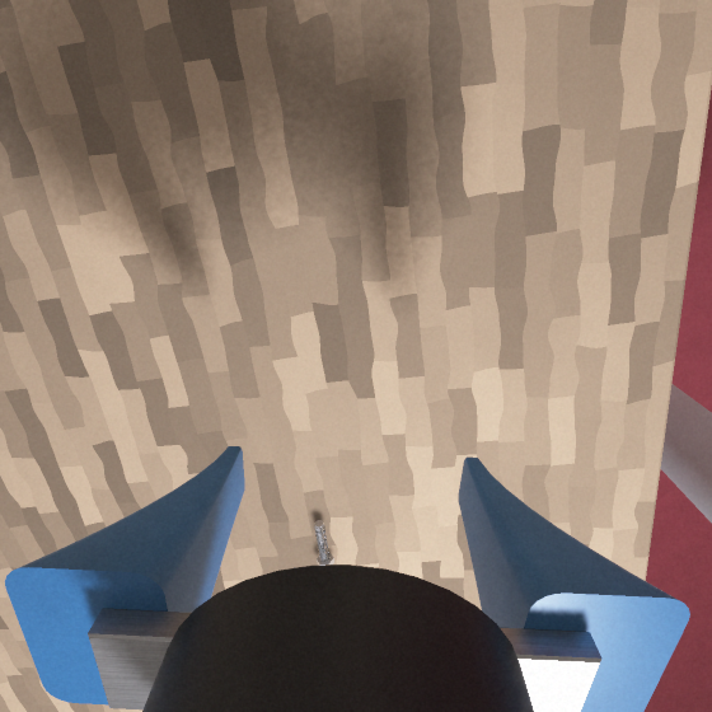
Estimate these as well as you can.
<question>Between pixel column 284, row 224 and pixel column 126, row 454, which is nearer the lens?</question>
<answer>Pixel column 284, row 224</answer>
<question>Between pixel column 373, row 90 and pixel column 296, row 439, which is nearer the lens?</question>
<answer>Pixel column 373, row 90</answer>
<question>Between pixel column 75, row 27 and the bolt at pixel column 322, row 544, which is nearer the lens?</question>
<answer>Pixel column 75, row 27</answer>
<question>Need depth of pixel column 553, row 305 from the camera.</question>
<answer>Around 184 millimeters</answer>
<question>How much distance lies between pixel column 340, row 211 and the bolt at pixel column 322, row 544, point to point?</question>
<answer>Around 157 millimeters</answer>
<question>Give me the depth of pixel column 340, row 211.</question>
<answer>Around 174 millimeters</answer>
